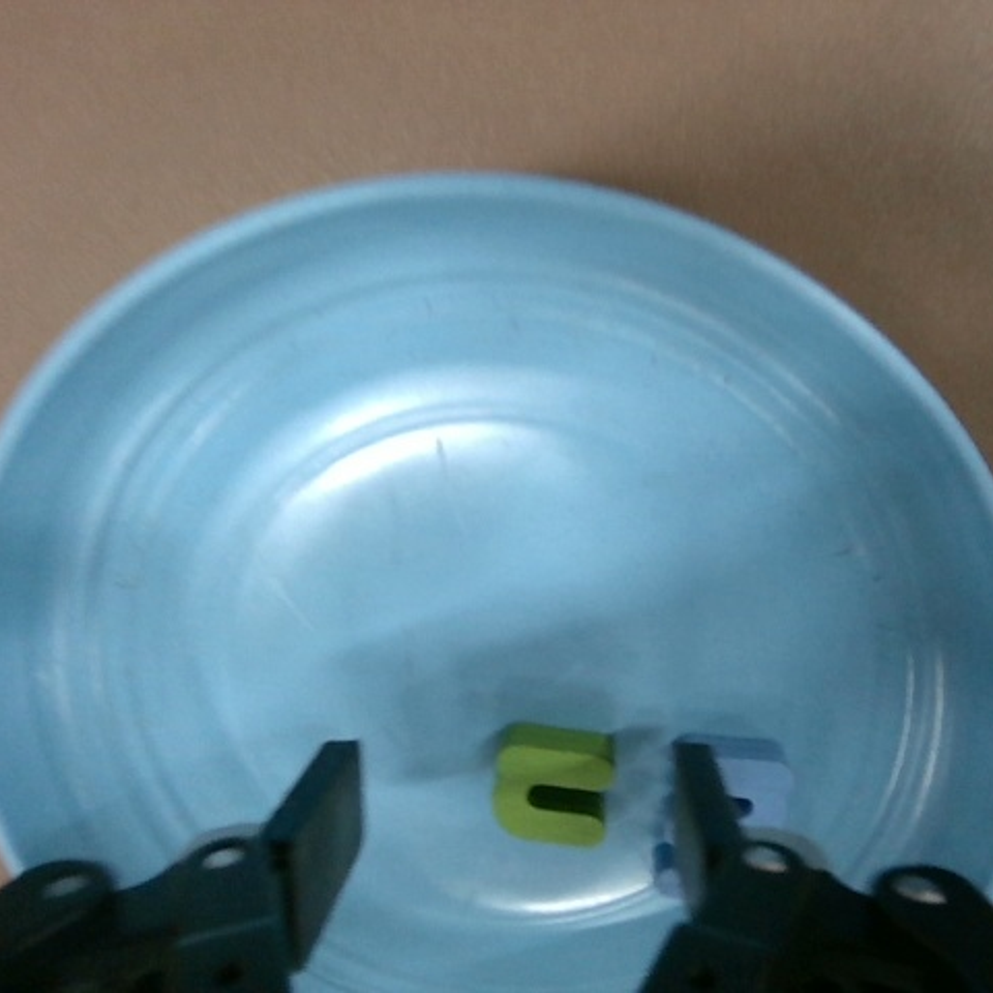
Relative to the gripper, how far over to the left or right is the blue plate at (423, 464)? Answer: 1.7 cm to the left, more or less.
